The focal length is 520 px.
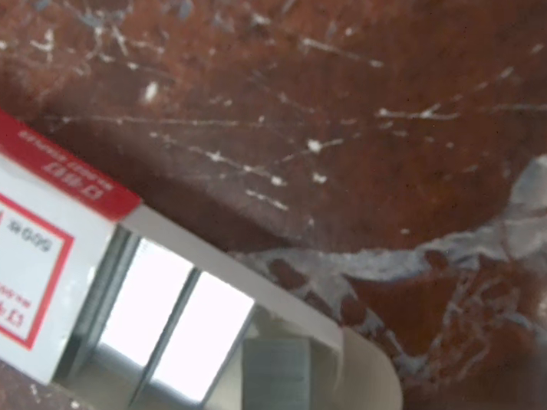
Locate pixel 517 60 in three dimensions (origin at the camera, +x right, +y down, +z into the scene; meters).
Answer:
(0.037, -0.021, 0.076)

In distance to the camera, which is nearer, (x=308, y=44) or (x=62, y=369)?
(x=308, y=44)

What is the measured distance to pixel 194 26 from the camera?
8.6 cm

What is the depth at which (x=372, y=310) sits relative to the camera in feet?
0.314

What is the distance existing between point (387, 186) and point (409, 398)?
4.0 cm

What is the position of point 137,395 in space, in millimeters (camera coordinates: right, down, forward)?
(-27, 35, 108)

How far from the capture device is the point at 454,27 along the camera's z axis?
76 millimetres

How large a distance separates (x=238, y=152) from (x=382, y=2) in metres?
0.034

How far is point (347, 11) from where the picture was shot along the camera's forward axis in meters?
0.079

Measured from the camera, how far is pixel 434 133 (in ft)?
0.270

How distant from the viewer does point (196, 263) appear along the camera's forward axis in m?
0.093

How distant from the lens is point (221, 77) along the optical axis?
8.8 cm

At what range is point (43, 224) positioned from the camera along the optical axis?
93 millimetres

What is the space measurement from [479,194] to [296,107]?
0.109 feet

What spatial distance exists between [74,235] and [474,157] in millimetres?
69

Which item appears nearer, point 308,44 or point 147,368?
point 308,44

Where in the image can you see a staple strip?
[275, 398]
